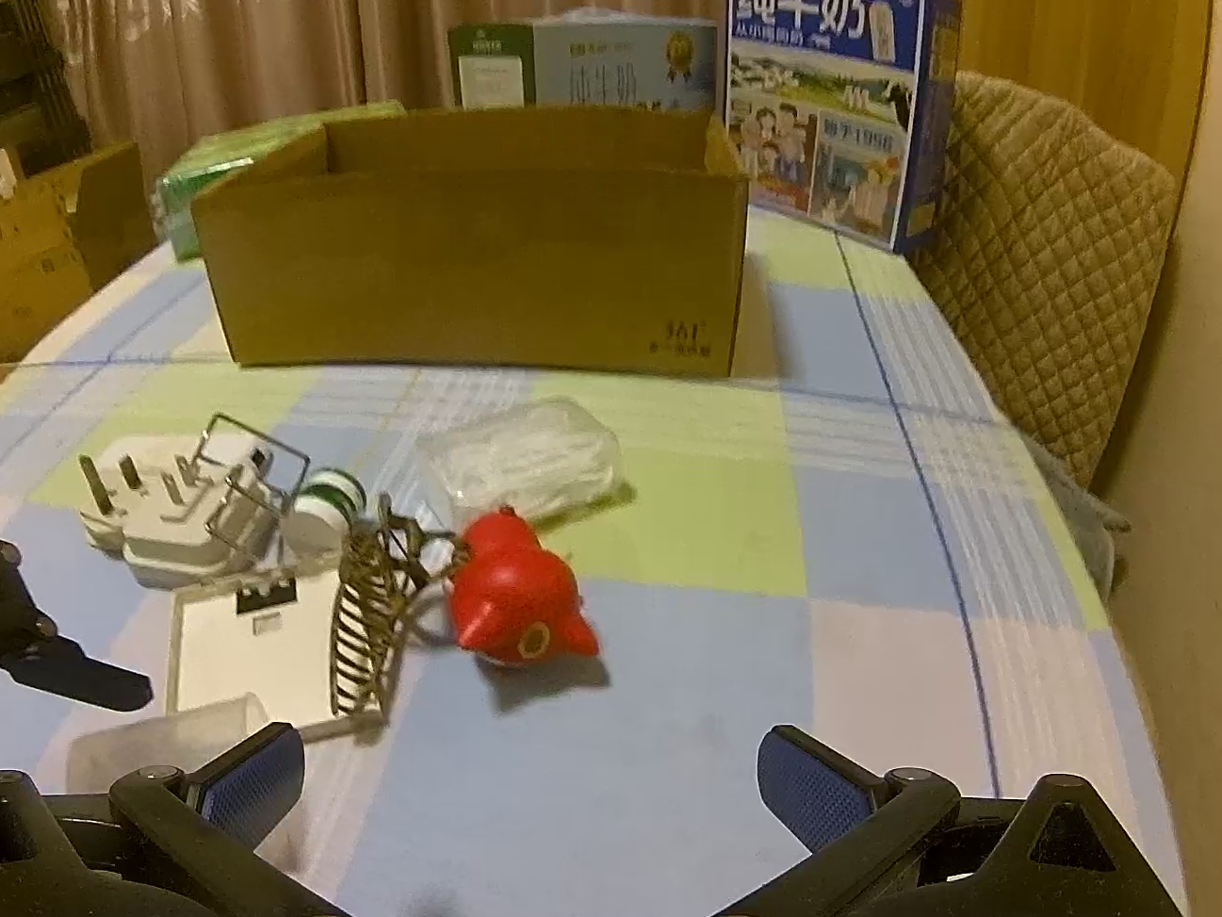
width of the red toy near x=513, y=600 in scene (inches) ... 2
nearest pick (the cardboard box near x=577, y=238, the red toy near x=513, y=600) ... red toy
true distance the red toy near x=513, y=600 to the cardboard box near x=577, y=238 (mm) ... 226
